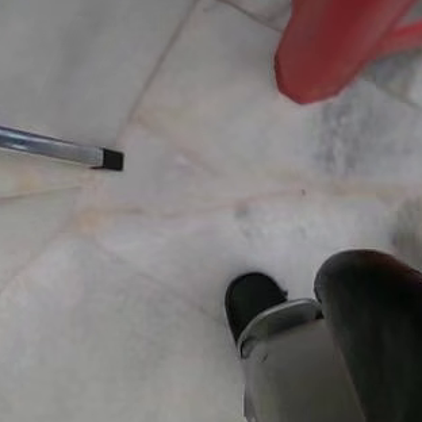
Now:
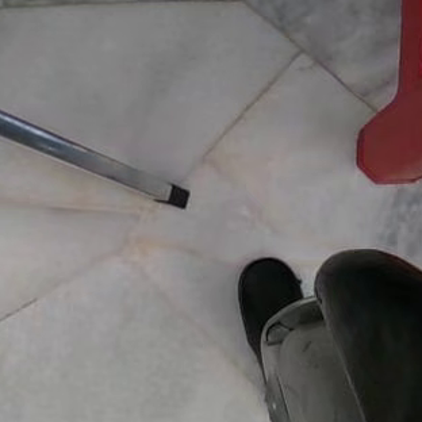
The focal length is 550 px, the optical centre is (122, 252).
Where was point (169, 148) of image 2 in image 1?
[95, 115]
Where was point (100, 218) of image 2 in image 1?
[44, 198]
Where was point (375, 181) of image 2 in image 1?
[300, 103]
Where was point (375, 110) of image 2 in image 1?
[281, 31]
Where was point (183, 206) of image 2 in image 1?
[119, 168]
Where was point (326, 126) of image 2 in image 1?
[241, 59]
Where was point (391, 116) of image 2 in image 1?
[294, 32]
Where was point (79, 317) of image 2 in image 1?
[44, 299]
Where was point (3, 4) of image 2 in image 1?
out of view
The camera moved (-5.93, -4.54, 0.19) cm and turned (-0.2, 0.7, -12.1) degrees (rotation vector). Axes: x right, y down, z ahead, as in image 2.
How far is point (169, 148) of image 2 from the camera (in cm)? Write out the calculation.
Match in image 1: (95, 115)
Lens distortion: small
Corrected for the turn = (95, 115) rotated by (0.2, -0.7, 12.1) degrees = (118, 110)
Parallax in x = 118 - 169 = -51 px
Pixels from centre = 118 - 122 = -4 px
Depth = (focal length * move right - pixels from centre * move ahead) / parallax = (550 * (-5.93) - (-4) * 0.19) / (-51) = (-3261.5 - (-0.76)) / (-51) = -3260.74 / (-51) = 63.9 cm
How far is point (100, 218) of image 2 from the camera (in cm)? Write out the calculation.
Match in image 1: (44, 198)
Lens distortion: small
Corrected for the turn = (44, 198) rotated by (0.2, -0.7, 12.1) degrees = (50, 180)
Parallax in x = 50 - 100 = -50 px
Pixels from centre = 50 - 122 = -72 px
Depth = (focal length * move right - pixels from centre * move ahead) / parallax = (550 * (-5.93) - (-72) * 0.19) / (-50) = (-3261.5 - (-13.68)) / (-50) = -3247.82 / (-50) = 65.0 cm
